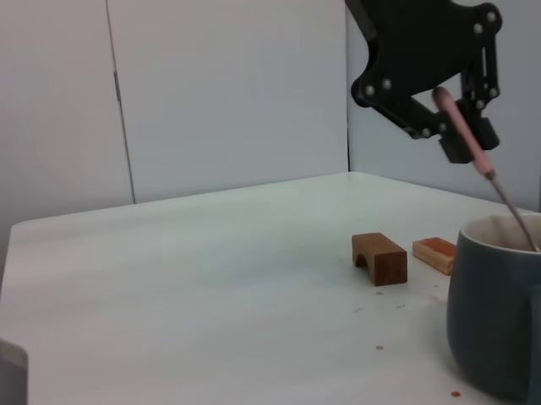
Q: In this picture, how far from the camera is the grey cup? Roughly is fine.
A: 0.27 metres
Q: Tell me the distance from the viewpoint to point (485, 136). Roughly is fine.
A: 0.32 metres
